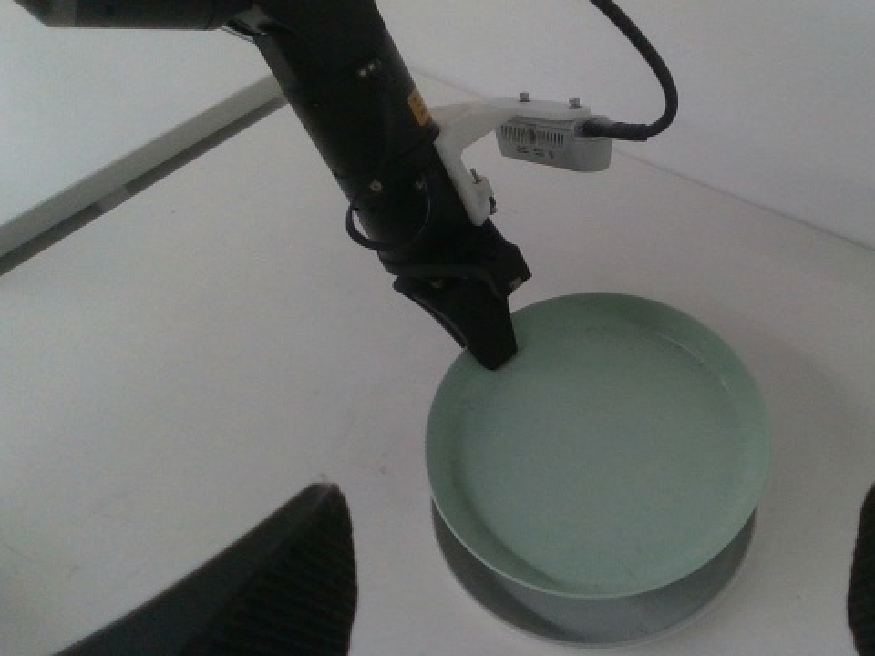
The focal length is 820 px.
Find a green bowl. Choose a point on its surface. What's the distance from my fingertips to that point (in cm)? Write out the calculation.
Where the fingertips would meet: pixel (605, 545), depth: about 11.9 cm
Green bowl: pixel (604, 447), depth: about 46.6 cm
Forward = object depth - fingertip depth = 46.6 - 11.9 = 34.7 cm
Right of the fingertips: about 1.8 cm
Down from the fingertips: about 3.7 cm
Straight-line distance = sqrt(forward^2 + right^2 + down^2) = sqrt(34.7^2 + 1.8^2 + 3.7^2) = 34.9 cm
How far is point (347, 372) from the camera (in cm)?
56.5
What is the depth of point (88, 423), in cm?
54.5
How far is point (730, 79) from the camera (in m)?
0.626
